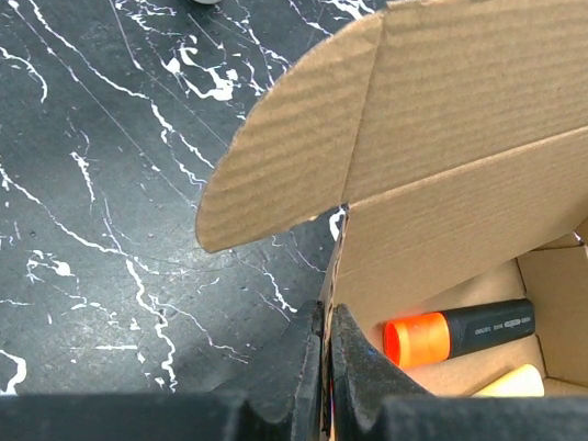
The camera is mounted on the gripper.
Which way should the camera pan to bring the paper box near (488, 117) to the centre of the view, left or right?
right
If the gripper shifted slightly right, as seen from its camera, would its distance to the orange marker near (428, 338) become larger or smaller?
smaller
